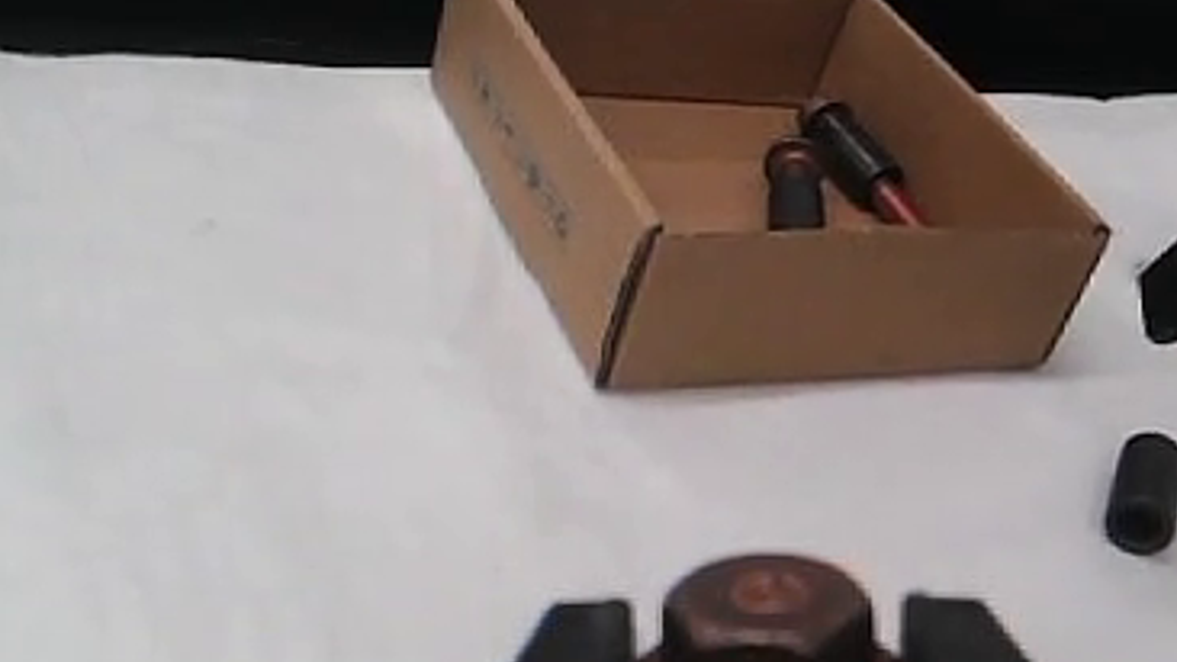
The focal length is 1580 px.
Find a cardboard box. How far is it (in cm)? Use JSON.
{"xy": [619, 94], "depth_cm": 53.2}
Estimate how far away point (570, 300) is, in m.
0.41
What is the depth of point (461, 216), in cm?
44.8
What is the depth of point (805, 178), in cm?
49.4
